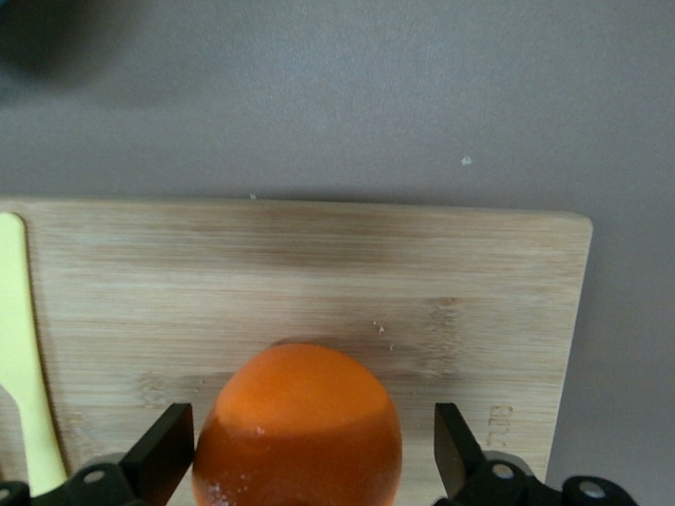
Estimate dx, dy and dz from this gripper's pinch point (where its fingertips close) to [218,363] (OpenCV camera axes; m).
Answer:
(-0.041, -0.018, 0.007)

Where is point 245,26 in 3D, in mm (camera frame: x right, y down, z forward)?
(-36, -87, 153)

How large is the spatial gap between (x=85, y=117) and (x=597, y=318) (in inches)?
9.10

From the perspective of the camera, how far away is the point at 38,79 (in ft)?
0.511

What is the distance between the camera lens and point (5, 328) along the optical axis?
0.163 m

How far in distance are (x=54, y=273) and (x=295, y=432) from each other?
11.7 centimetres

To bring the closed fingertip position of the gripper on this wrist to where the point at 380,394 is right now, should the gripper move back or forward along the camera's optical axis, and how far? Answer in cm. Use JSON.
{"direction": "back", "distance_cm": 1.9}

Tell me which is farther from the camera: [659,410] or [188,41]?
[659,410]

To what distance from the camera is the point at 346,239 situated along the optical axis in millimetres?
159

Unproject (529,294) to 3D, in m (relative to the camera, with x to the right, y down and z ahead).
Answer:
(0.077, 0.015, 0.165)

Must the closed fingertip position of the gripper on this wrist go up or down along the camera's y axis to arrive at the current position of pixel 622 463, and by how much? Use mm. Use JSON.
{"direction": "down", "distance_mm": 39}

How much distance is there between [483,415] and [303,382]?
9.1 centimetres

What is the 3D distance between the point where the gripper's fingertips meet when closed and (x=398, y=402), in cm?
3.7

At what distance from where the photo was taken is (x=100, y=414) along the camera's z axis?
17.7 cm

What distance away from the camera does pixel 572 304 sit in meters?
0.166

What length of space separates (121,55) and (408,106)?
0.112m

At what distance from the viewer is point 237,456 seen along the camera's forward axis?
0.123 m

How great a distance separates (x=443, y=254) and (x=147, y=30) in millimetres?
141

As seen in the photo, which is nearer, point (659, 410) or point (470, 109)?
point (470, 109)

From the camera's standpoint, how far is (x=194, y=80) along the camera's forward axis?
15.7cm

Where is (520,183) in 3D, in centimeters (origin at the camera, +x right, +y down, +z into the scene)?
(7.4, -3.0, 16.7)

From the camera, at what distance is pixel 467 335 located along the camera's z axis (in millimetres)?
169

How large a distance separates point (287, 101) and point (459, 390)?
5.47 inches

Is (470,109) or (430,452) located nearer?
(470,109)

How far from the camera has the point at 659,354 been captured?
185 millimetres
